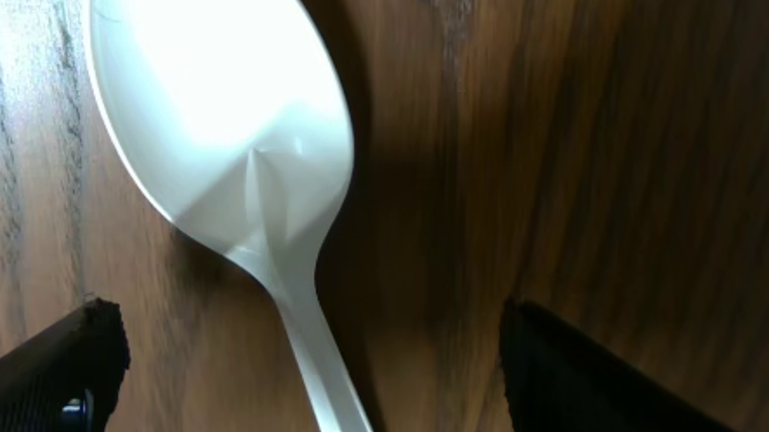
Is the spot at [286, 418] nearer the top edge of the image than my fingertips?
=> no
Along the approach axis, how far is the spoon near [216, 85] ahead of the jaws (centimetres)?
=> 2.0
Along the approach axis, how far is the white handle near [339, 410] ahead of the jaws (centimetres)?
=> 1.3
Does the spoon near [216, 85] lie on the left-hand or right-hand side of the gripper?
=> left
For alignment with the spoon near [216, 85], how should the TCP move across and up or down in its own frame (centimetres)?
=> 1.5 to the left, then 3.7 up
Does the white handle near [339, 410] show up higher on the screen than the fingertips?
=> no
